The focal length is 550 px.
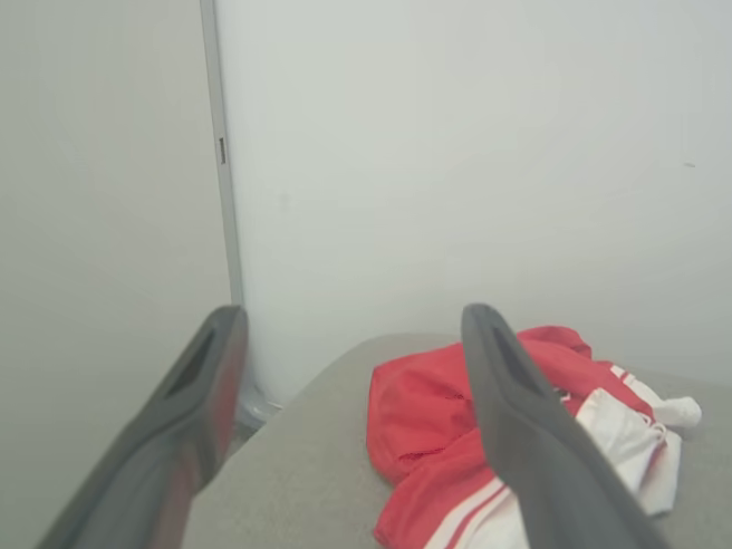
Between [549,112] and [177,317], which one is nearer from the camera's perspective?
[549,112]

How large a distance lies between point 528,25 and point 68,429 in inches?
29.51

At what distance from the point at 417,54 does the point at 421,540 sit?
1.867ft

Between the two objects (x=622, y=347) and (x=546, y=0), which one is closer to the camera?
(x=546, y=0)

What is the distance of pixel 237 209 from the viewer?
2.946 ft

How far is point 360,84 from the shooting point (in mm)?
722

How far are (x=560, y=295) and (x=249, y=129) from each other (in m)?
0.51

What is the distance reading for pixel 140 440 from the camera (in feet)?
0.25

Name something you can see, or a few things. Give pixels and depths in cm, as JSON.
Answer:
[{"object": "garment", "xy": [431, 424], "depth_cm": 35.8}]

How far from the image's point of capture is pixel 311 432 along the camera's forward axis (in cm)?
42.8

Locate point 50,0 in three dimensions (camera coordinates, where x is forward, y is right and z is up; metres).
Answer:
(0.584, -0.341, 0.297)

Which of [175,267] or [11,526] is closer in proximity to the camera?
[11,526]

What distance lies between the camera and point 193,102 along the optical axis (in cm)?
77.9

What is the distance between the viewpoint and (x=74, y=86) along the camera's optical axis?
0.62m

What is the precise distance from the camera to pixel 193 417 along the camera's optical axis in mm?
80

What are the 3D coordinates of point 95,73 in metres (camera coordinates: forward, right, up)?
(0.643, -0.320, 0.239)

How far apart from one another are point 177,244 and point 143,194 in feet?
0.32

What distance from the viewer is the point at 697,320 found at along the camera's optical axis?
61.8cm
